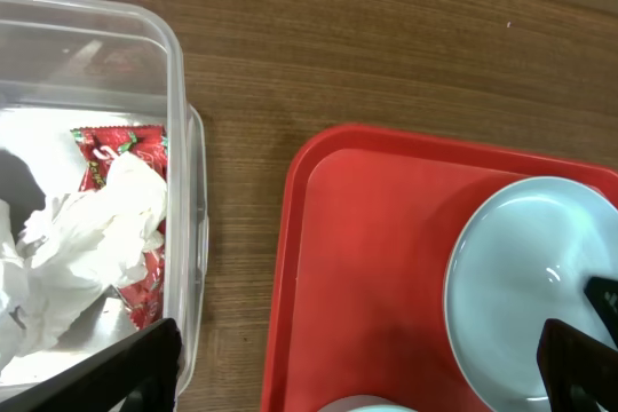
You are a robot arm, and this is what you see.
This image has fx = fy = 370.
<question>Lateral offset, tool tip to the tub at pixel (185,206) in cm? Roughly is fine.</question>
<answer>7 cm left</answer>
<question>Estimate the distance from the camera to the red wrapper at pixel (112,149). Measure in cm. Roughly is fine.</question>
<answer>21 cm</answer>
<question>How far should I advance the hand so its fingertips are level with the tub at pixel (185,206) in cm? Roughly is fine.</question>
<answer>7 cm</answer>
<question>Compute the x-y correction (tool frame, no approach) needed to point the gripper at the red wrapper at pixel (112,149). Measure in cm. Roughly is fine.</question>
<answer>15 cm left, 1 cm up</answer>
